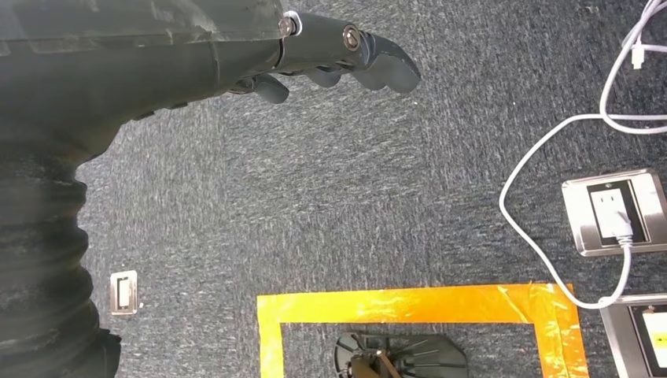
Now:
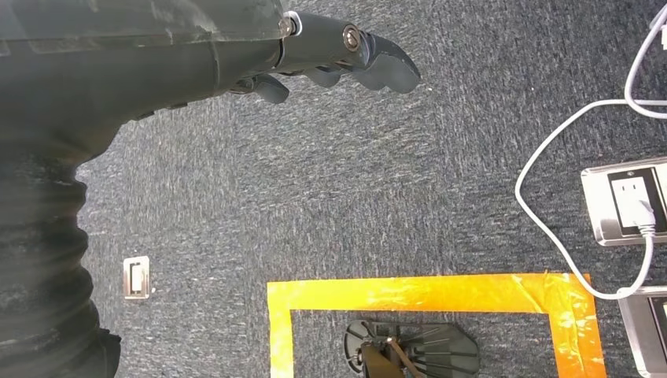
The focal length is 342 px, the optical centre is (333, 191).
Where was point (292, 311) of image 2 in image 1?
[282, 324]
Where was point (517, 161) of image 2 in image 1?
[500, 174]
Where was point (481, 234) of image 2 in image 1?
[468, 245]
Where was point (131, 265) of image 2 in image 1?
[119, 280]
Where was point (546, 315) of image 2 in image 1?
[531, 325]
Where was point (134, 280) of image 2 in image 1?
[121, 295]
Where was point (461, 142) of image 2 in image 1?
[446, 155]
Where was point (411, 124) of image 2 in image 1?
[398, 137]
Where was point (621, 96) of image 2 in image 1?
[597, 111]
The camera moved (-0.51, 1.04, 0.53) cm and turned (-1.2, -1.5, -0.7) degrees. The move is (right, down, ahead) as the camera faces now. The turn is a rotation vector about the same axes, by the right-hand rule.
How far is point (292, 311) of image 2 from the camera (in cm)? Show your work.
Same point in image 1: (282, 324)
Lens distortion: small
Without the rotation = (282, 324) rotated by (1.2, 1.5, 0.7) degrees = (290, 315)
Disparity in y = 315 − 311 = 4 px, too small to triangulate
Depth by eye ≈ 70.2 cm
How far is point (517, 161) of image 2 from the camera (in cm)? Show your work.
Same point in image 1: (500, 174)
Lens distortion: small
Without the rotation = (500, 174) rotated by (1.2, 1.5, 0.7) degrees = (512, 169)
Disparity in y = 169 − 161 = 8 px, too small to triangulate
Depth by eye ≈ 52.8 cm
